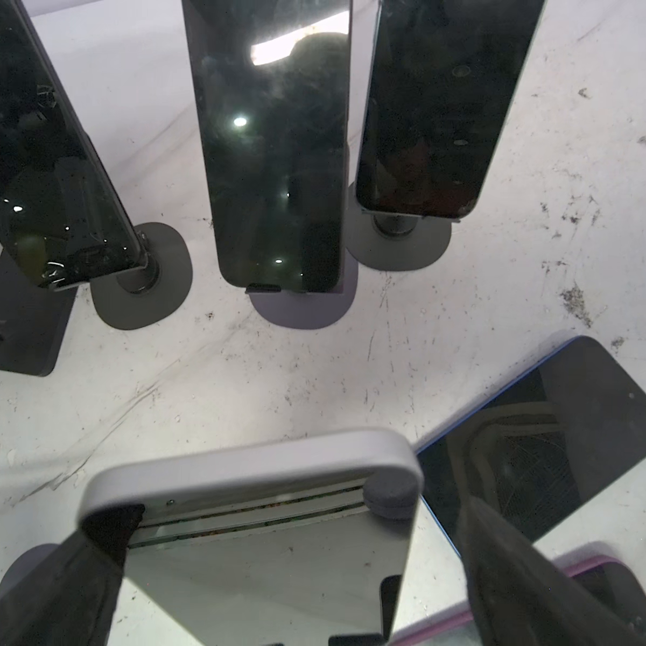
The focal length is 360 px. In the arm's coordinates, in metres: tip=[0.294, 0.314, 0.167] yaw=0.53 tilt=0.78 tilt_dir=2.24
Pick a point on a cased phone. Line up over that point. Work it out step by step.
Cased phone: pixel (252, 464)
Where the gripper would land: (289, 522)
Gap right in the picture ≈ -0.002 m
Gap up in the picture ≈ 0.015 m
Picture right, in the arm's axes = (cos(yaw), sin(yaw)) = (cos(0.53), sin(0.53)) = (0.863, 0.506)
Picture up, in the arm's axes = (-sin(yaw), cos(yaw)) = (-0.506, 0.863)
Move = gap right · picture right + gap up · picture up = -0.002 · (0.863, 0.506) + 0.015 · (-0.506, 0.863) = (-0.009, 0.012) m
Target = tip + move = (0.294, 0.314) + (-0.009, 0.012) = (0.285, 0.326) m
Length of the move = √((-0.009)² + 0.012²) = 0.015 m
Lined up before moving (within 0.02 m)? 0.015 < 0.02, so yes
